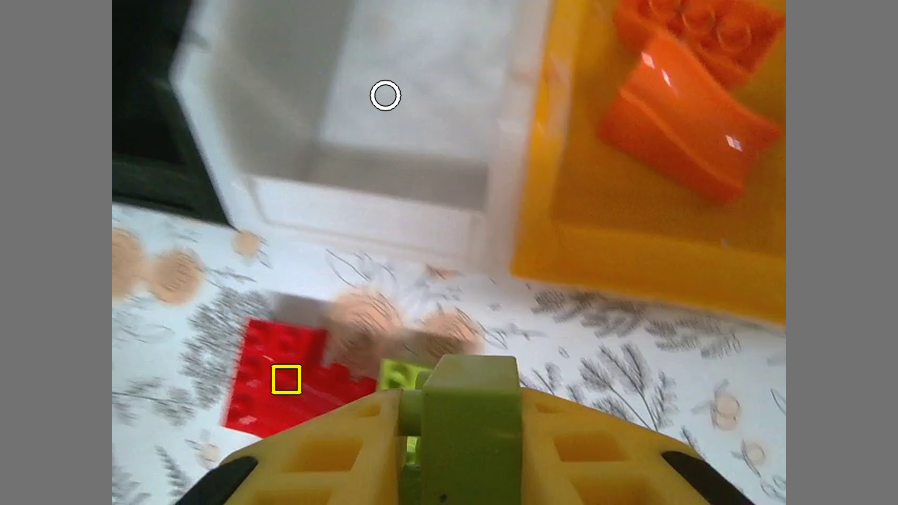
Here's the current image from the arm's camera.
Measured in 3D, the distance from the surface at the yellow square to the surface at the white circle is 14.6 cm.
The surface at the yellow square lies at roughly 17.4 cm from the camera.
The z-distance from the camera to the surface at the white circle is 21.3 cm.
